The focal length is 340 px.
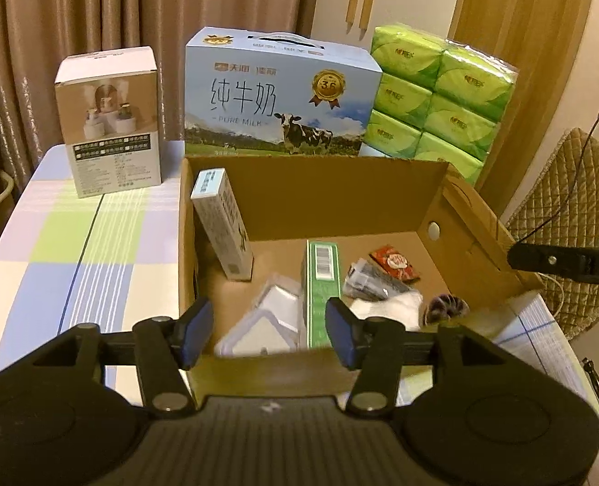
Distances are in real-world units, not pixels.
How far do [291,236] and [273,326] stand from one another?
0.158 m

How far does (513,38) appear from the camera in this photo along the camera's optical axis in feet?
1.756

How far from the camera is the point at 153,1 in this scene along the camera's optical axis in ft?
3.001

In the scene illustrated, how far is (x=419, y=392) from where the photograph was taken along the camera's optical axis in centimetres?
31.8

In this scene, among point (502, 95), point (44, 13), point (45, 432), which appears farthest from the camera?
point (44, 13)

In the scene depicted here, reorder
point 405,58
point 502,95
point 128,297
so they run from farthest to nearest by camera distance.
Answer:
point 405,58
point 502,95
point 128,297

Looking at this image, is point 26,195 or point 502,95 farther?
point 502,95

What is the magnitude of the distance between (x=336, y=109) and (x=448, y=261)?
0.261m

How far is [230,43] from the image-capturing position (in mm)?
395

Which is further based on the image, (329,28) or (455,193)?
(329,28)

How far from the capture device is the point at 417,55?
0.490 metres

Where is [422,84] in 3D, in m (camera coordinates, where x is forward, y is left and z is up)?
(0.518, -0.218, 0.269)

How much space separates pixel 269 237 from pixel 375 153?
0.333 m

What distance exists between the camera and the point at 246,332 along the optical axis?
0.966ft

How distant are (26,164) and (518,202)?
6.370 ft

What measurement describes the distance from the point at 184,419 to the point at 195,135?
1.569 ft

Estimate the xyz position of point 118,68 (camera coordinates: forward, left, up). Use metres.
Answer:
(0.335, 0.219, 0.214)

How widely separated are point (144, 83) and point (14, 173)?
1349 millimetres

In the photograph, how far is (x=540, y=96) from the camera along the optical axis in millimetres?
683

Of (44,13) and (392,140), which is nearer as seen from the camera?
(392,140)

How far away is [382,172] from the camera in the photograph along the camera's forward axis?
0.389 m

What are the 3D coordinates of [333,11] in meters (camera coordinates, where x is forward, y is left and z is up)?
(0.938, -0.129, 0.761)

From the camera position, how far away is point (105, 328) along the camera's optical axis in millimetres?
304
